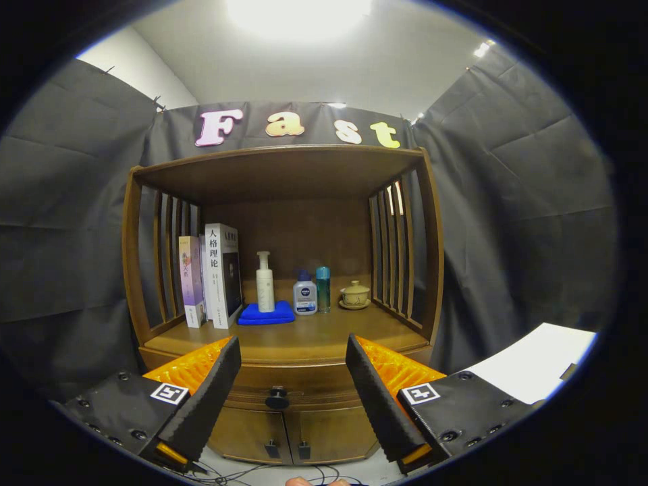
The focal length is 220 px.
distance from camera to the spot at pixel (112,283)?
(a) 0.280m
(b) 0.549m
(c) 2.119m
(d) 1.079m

b

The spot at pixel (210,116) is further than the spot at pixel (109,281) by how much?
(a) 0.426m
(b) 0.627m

b

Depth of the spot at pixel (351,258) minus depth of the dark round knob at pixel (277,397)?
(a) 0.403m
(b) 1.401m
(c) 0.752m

a

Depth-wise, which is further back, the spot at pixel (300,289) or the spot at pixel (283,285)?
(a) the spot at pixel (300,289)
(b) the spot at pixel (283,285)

b

